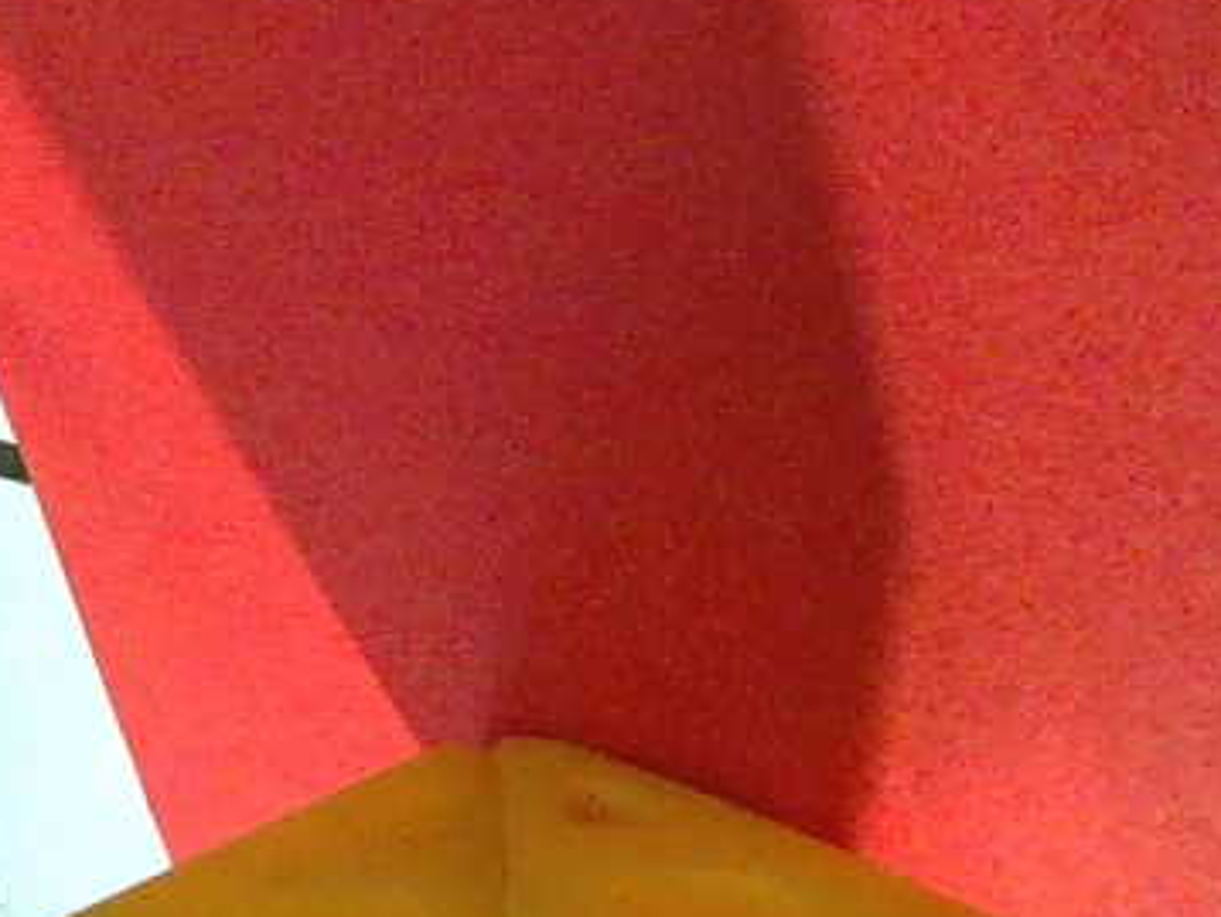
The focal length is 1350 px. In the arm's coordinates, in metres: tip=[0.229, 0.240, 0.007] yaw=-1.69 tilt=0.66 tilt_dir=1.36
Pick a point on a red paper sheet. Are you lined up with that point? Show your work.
Red paper sheet: pixel (605, 39)
Where the gripper would land if it went straight down: (514, 803)
Gap right in the image ≈ 0.008 m
Gap up in the image ≈ 0.054 m
Image right, in the arm's axes = (cos(yaw), sin(yaw)) = (cos(-1.69), sin(-1.69)) = (-0.119, -0.993)
Image up, in the arm's axes = (-sin(yaw), cos(yaw)) = (0.993, -0.119)
Move = gap right × image right + gap up × image up = 0.008 × (-0.119, -0.993) + 0.054 × (0.993, -0.119) = (0.053, -0.014) m
New position = tip + move = (0.229, 0.240) + (0.053, -0.014) = (0.282, 0.226) m
Distance to move = √(0.053² + (-0.014)²) = 0.055 m
Lined up (within 0.02 m)? 0.055 ≥ 0.02, so no
